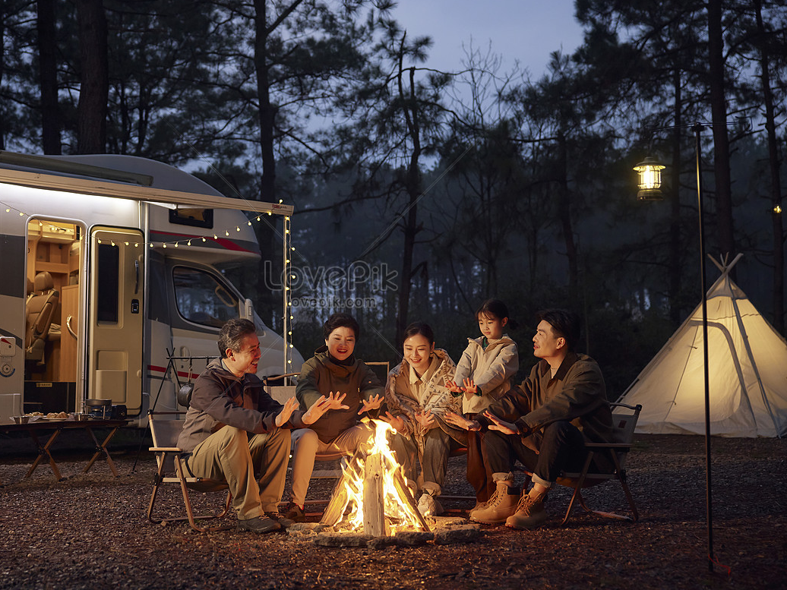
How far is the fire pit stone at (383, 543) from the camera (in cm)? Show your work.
Opposite edges: (366, 543), (397, 541)
Actual size ≈ 14.4 cm
Size in the image = √((397 − 366)² + (543 − 541)²) = 31 px
Focal length ≈ 830 px
Distance from the camera = focal length × actual size ÷ size in the image = 830 × 14.4 ÷ 31 = 385.5 cm
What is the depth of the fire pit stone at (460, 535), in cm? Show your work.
Opposite edges: (433, 536), (482, 532)
Actual size ≈ 23.0 cm
Size in the image = √((482 − 433)² + (536 − 532)²) = 49 px
Distance from the camera = focal length × actual size ÷ size in the image = 830 × 23.0 ÷ 49 = 389.6 cm
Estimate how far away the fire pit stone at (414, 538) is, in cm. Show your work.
Opposite edges: (394, 536), (434, 536)
Actual size ≈ 18.5 cm
Size in the image = 434 − 394 = 40 px
Distance from the camera = focal length × actual size ÷ size in the image = 830 × 18.5 ÷ 40 = 383.9 cm
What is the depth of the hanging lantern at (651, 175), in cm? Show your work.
Opposite edges: (649, 155), (649, 200)
Actual size ≈ 38.1 cm
Size in the image = 200 − 155 = 45 px
Distance from the camera = focal length × actual size ÷ size in the image = 830 × 38.1 ÷ 45 = 702.7 cm
